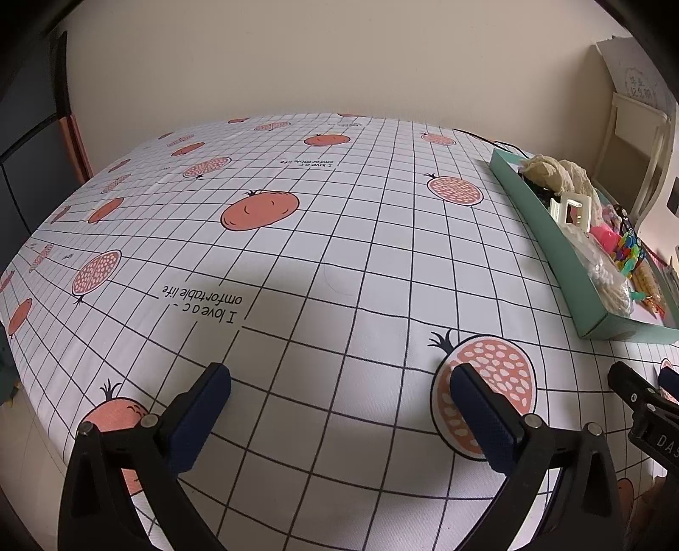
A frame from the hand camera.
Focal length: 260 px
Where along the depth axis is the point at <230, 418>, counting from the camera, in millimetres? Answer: About 102mm.
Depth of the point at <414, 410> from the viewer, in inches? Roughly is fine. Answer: Approximately 4in.
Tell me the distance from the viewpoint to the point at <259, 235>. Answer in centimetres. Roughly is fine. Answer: About 19cm.
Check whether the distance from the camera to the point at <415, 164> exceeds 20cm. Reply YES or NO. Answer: YES
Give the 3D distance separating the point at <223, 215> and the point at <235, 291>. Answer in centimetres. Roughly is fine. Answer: approx 10cm
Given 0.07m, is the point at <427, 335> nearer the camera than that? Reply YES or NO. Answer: NO
